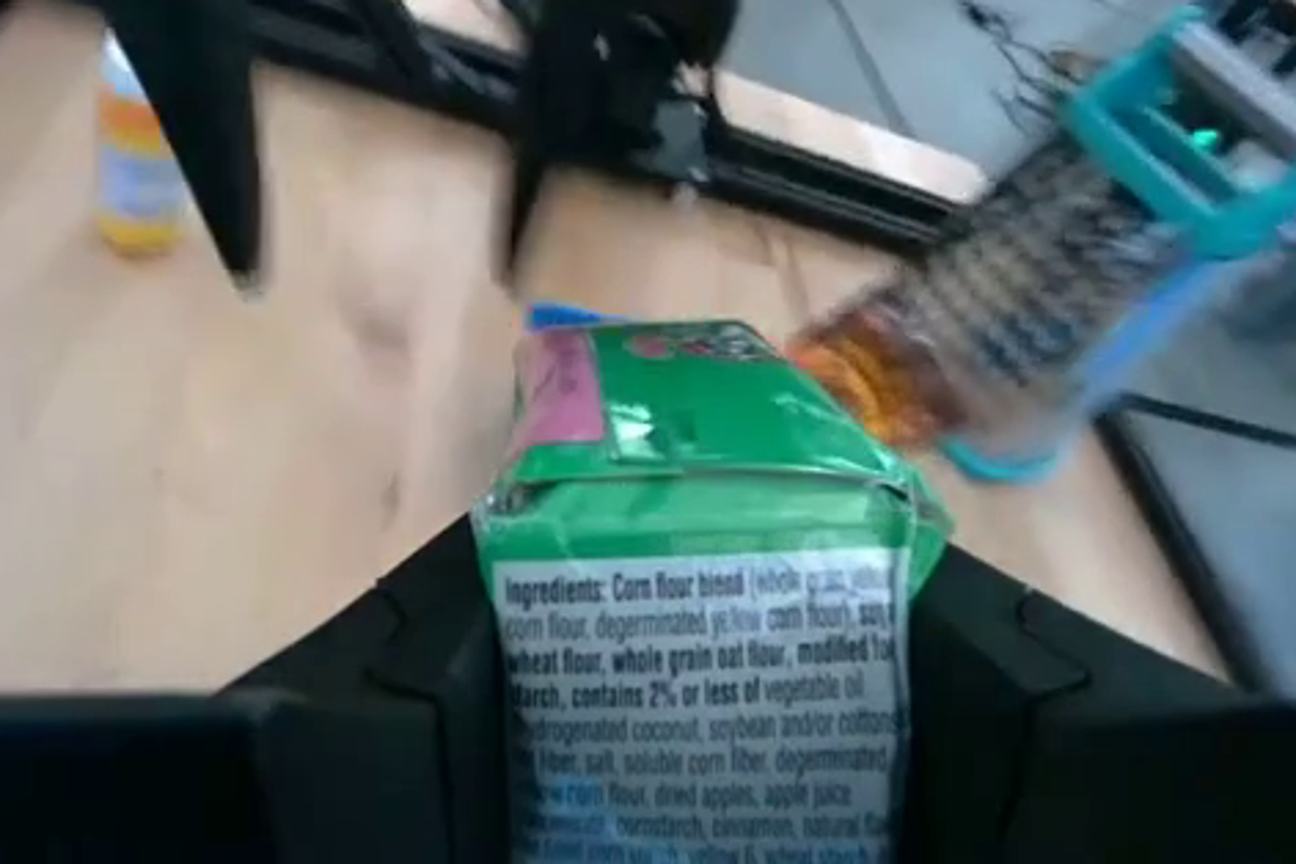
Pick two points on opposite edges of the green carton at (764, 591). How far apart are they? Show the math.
True size ≈ 3.6 cm
Opposite edges: (488, 591), (920, 591)
Size in pixels = 920 − 488 = 432 px
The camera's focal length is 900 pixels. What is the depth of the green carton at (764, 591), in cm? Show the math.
Distance = focal length × true size ÷ size in pixels = 900 × 3.6 ÷ 432 = 7.5 cm
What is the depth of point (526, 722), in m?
0.074
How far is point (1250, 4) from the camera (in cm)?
323.3
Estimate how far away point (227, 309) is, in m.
0.406
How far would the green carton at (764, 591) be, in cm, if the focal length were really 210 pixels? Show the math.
Distance = focal length × true size ÷ size in pixels = 210 × 3.6 ÷ 432 = 1.8 cm
